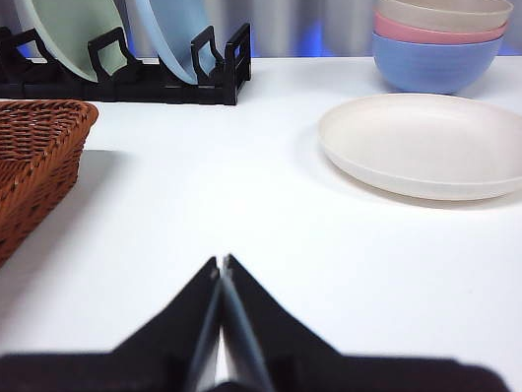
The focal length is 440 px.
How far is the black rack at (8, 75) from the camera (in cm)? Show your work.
Real size ≈ 9.3 cm
Opposite edges: (103, 33), (104, 100)
Apparent size = √((104 − 103)² + (100 − 33)²) = 67 px
Depth = focal length × real size ÷ apparent size = 440 × 9.3 ÷ 67 = 61.1 cm
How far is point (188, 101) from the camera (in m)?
0.590
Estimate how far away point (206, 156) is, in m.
0.456
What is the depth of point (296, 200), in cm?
37.4
